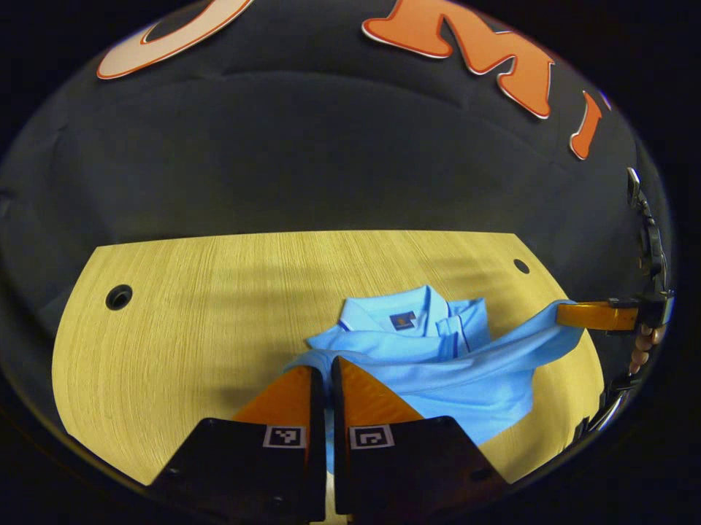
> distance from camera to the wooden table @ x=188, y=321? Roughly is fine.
About 25 centimetres
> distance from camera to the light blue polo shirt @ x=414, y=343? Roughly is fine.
About 28 centimetres
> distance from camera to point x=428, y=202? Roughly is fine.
About 41 centimetres
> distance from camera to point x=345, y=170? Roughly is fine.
About 32 centimetres
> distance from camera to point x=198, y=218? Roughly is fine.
About 32 centimetres
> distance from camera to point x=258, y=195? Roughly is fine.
About 32 centimetres
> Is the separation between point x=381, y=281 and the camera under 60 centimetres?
Yes
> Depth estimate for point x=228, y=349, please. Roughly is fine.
About 24 centimetres
